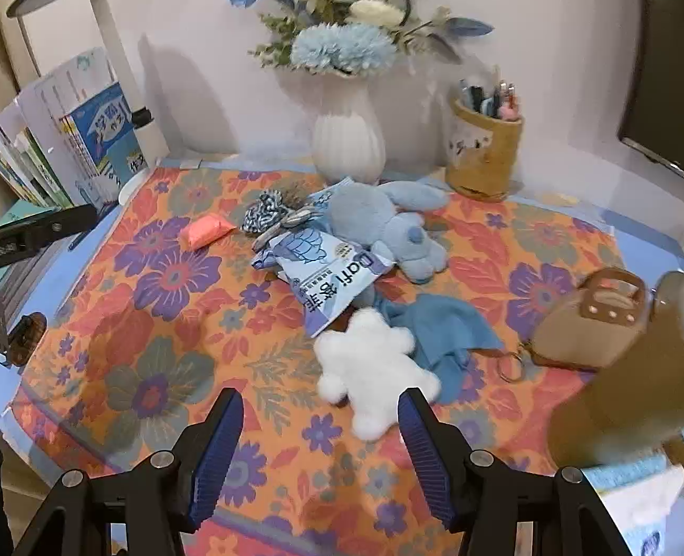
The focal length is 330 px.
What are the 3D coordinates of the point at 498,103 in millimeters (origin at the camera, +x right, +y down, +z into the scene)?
(200, -225, 335)

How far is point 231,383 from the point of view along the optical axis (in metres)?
0.258

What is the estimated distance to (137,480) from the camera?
0.056 m

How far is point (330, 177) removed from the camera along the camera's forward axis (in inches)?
15.33

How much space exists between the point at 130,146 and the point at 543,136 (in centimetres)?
70.8

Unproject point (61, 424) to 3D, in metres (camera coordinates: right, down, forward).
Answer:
(-0.293, 0.146, 0.219)

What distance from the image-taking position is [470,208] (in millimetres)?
388

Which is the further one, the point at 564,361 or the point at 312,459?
the point at 564,361

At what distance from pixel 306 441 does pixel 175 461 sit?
177 mm

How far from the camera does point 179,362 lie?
0.891ft

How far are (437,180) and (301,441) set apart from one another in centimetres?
37.8

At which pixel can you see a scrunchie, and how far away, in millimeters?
(265, 214), 351 millimeters

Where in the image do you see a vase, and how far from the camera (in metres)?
[348, 143], 0.351 metres

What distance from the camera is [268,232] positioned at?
319 millimetres

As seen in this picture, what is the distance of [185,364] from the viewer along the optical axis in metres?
0.271

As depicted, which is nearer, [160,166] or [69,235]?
[69,235]

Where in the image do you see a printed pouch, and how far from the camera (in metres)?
(333, 266), 0.276 metres

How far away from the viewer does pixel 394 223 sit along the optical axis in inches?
12.59

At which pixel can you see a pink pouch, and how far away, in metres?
[206, 230], 0.357 metres

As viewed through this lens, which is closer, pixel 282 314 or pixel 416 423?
pixel 416 423

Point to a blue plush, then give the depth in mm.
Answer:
[383,224], 320 mm

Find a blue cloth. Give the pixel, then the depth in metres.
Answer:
(447, 327), 0.256 metres

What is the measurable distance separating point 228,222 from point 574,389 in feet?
1.358
